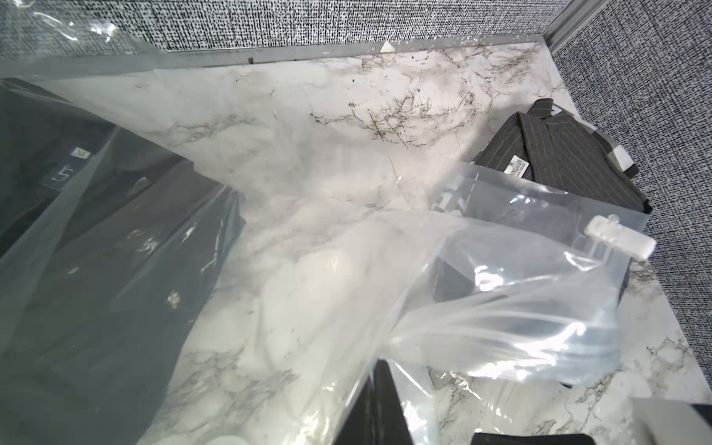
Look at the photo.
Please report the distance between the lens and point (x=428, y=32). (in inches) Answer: Around 15.7 in
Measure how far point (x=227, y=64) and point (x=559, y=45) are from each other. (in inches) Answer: Around 23.7 in
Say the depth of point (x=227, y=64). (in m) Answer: Around 0.293 m
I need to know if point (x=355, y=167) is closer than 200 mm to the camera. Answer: No
